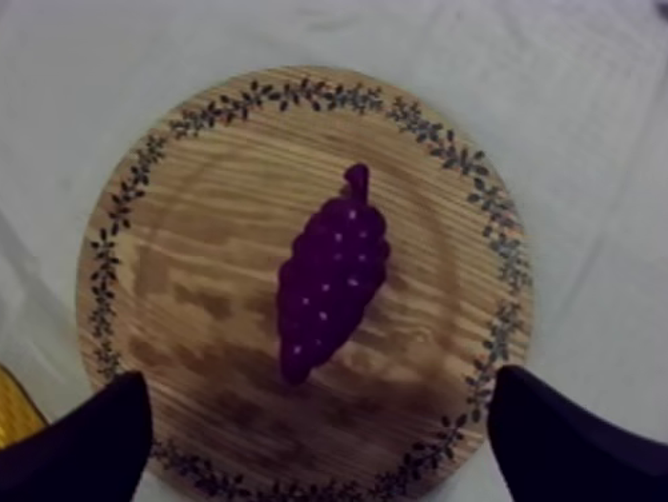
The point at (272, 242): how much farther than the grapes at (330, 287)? About 54 mm
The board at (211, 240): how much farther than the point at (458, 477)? About 54 mm
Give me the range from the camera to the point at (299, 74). About 373 mm
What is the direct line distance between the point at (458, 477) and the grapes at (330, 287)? About 158 mm
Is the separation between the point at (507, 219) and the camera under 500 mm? Yes
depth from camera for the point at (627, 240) About 328 mm
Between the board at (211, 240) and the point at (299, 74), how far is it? About 141 mm
